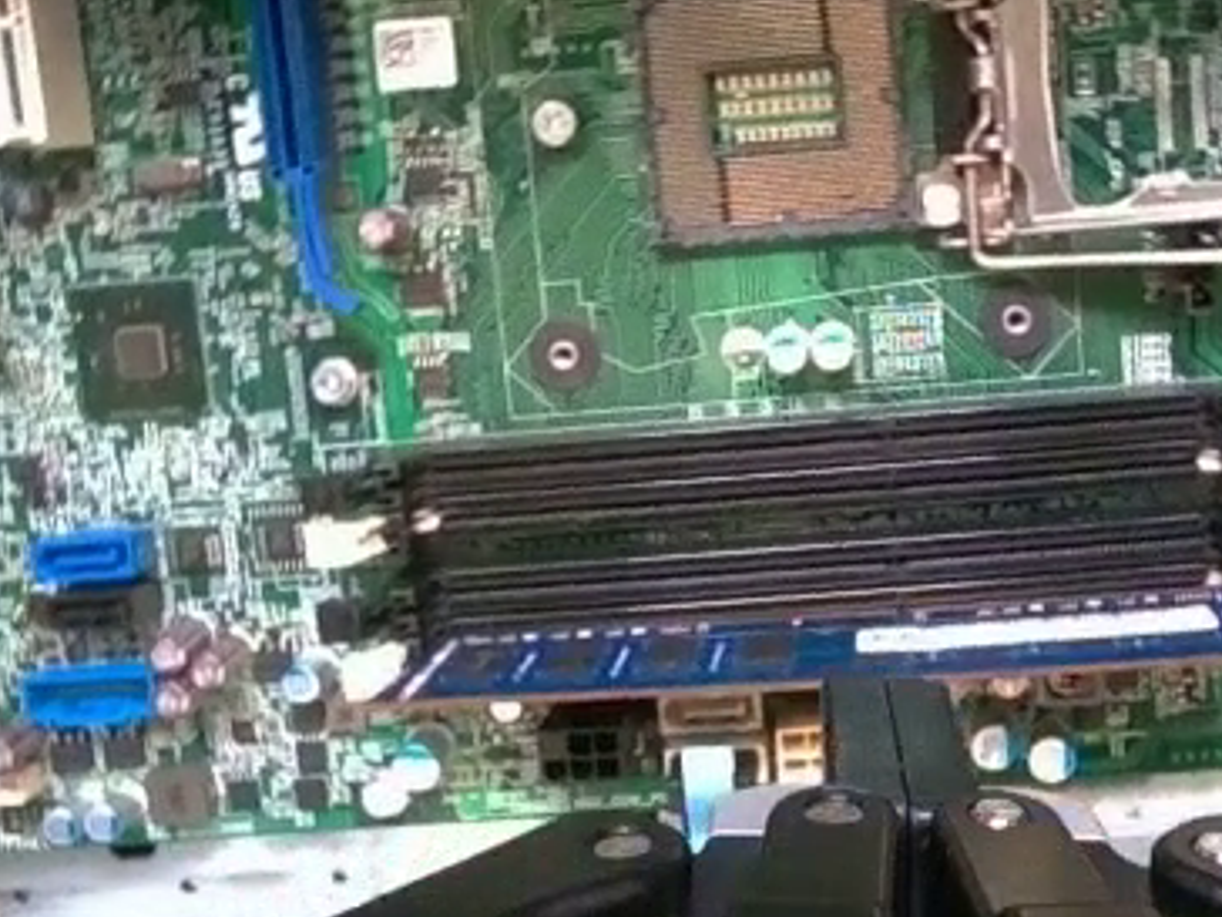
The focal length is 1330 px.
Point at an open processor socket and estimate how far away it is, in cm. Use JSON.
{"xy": [770, 105], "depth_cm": 21.6}
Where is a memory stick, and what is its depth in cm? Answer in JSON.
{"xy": [840, 643], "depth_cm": 20.7}
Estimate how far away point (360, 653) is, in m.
0.210
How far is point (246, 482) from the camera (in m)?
0.226
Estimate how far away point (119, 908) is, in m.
0.245
